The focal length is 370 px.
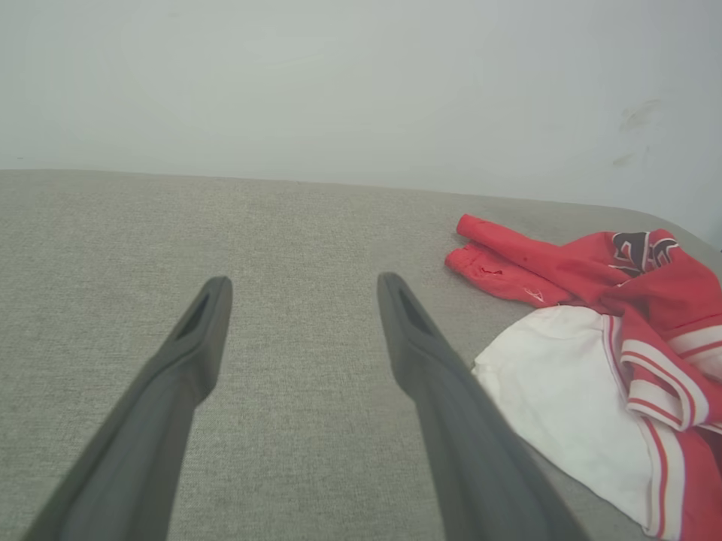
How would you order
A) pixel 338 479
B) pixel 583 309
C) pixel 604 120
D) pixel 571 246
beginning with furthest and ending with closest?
pixel 604 120 → pixel 571 246 → pixel 583 309 → pixel 338 479

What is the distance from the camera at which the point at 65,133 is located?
1.706 ft

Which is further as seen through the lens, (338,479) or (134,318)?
(134,318)

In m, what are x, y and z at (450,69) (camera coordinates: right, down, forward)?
(0.142, -0.321, 0.592)

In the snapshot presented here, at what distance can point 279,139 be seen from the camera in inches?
23.62

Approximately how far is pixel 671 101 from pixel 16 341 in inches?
39.74

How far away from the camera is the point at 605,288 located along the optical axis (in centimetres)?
32.2

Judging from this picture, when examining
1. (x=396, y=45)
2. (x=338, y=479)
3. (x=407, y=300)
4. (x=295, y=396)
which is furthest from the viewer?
(x=396, y=45)

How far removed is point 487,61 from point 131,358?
644 millimetres

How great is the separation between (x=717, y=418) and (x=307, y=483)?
0.25 m

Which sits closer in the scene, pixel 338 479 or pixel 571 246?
pixel 338 479

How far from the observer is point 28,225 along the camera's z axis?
0.975ft

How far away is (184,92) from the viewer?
52.4 centimetres

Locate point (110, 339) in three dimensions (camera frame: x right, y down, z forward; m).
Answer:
(-0.166, 0.046, 0.226)

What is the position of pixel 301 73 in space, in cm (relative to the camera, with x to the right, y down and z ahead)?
(-9.1, -30.1, 54.4)

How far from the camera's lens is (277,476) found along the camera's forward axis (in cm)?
19.5

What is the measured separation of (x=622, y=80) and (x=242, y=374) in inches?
31.36

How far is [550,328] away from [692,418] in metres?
0.10

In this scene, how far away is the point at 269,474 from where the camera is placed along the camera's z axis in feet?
0.64

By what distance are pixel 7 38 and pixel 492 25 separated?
27.63 inches

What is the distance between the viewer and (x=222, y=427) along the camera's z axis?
0.668ft

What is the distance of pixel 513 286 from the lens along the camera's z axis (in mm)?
330

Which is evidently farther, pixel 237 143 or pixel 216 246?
pixel 237 143
